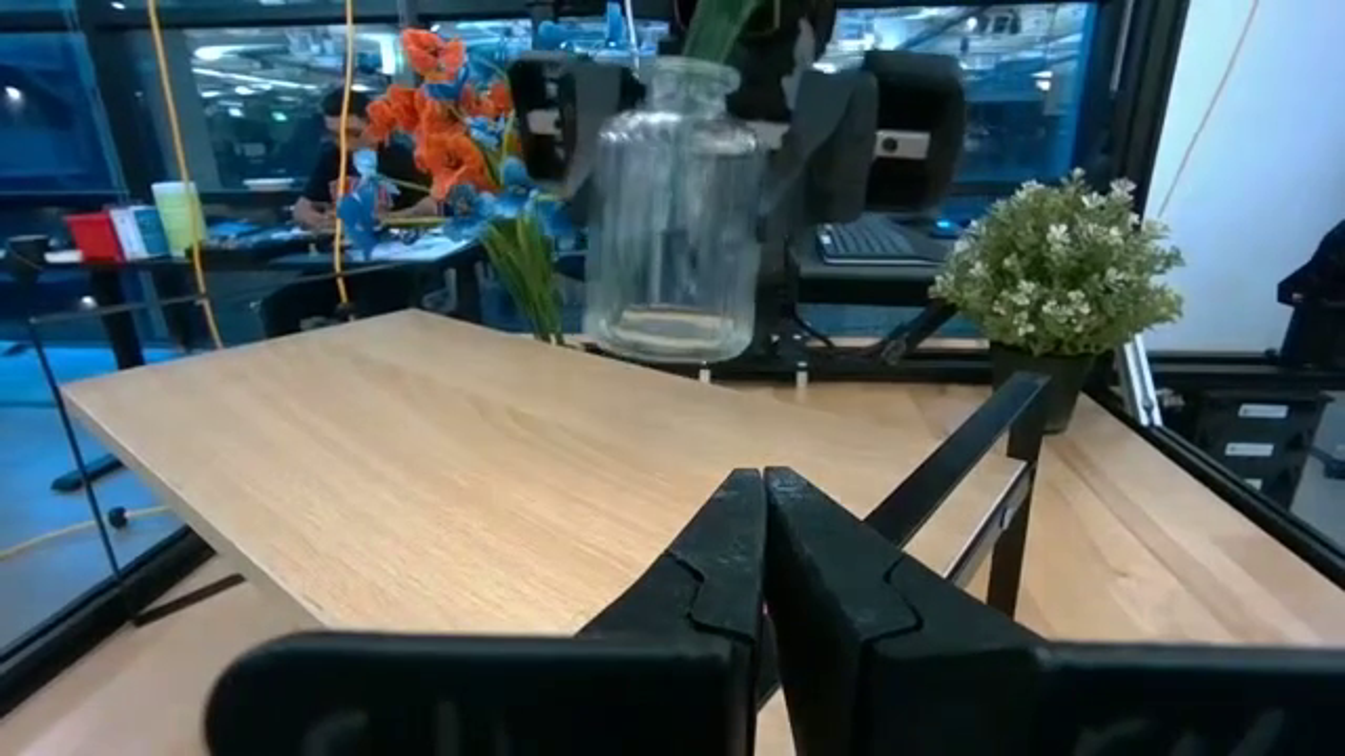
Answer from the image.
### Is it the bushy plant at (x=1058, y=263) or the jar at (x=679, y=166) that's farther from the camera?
the bushy plant

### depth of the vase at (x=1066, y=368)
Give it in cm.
roughly 58.2 cm

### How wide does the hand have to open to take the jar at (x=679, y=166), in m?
roughly 0.056 m

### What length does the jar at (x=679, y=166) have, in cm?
roughly 10.4 cm

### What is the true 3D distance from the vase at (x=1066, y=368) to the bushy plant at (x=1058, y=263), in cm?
roughly 9.7 cm

